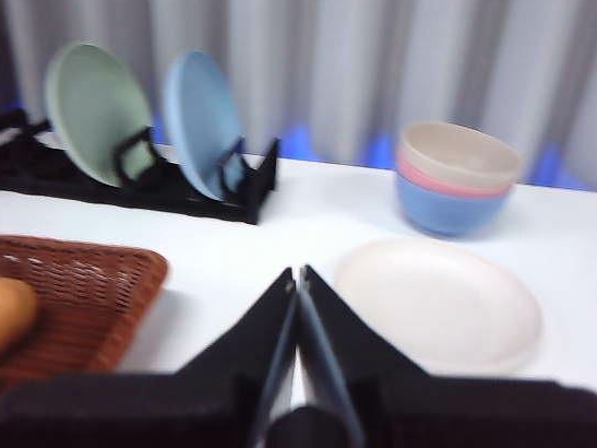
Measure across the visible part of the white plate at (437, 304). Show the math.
Actual size ≈ 19.8 cm
Opposite edges: (342, 258), (533, 353)
Size in the image = √((533 - 342)² + (353 - 258)²) = 213 px
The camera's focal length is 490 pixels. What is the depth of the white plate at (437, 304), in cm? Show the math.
Distance from the camera = focal length · actual size / size in the image = 490 · 19.8 / 213 = 45.5 cm
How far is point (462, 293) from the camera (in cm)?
51.9
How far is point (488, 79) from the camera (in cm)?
76.9
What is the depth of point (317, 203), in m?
0.701
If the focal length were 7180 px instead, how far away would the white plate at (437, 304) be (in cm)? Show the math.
Distance from the camera = focal length · actual size / size in the image = 7180 · 19.8 / 213 = 667.4 cm
